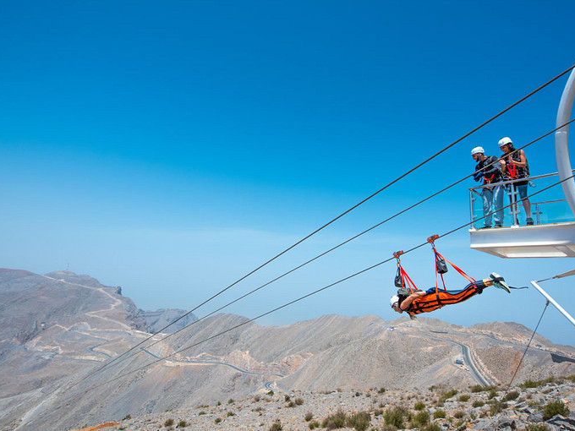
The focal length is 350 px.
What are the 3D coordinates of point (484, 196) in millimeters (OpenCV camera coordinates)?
(5795, -557, 9941)

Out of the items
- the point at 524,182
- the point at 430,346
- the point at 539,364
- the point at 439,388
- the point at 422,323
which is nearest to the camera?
the point at 524,182

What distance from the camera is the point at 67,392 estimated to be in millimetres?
57176

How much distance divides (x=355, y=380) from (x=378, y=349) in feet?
18.2

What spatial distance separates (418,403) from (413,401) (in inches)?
102

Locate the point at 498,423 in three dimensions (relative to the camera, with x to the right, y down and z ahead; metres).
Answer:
(6.68, 6.59, 10.65)

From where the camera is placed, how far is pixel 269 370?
183 feet

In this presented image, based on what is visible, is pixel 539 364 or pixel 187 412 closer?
pixel 187 412

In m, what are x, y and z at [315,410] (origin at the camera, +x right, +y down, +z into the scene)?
(1.59, 10.57, 18.99)

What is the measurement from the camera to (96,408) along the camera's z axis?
50.5m

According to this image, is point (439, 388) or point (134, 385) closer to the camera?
point (439, 388)

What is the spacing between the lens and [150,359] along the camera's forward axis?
66.4 metres

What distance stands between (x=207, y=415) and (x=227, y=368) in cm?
3738

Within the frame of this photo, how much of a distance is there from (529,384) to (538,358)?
22.3 meters

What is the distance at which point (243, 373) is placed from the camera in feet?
176

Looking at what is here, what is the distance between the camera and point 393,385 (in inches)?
1341

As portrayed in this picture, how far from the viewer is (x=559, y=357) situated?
35.0 metres

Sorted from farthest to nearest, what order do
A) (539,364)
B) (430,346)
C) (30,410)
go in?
1. (30,410)
2. (430,346)
3. (539,364)

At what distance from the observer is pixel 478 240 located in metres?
9.99

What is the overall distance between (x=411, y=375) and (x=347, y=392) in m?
14.1

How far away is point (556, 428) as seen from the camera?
9.33 metres

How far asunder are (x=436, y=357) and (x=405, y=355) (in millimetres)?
3622

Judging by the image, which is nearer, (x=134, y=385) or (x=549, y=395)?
(x=549, y=395)
